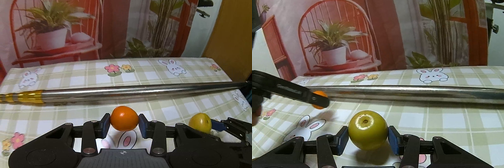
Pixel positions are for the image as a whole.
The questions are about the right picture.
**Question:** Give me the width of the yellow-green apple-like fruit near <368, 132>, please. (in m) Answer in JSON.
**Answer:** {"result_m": 0.04}

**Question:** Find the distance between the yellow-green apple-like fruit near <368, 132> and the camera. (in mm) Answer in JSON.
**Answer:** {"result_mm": 125}

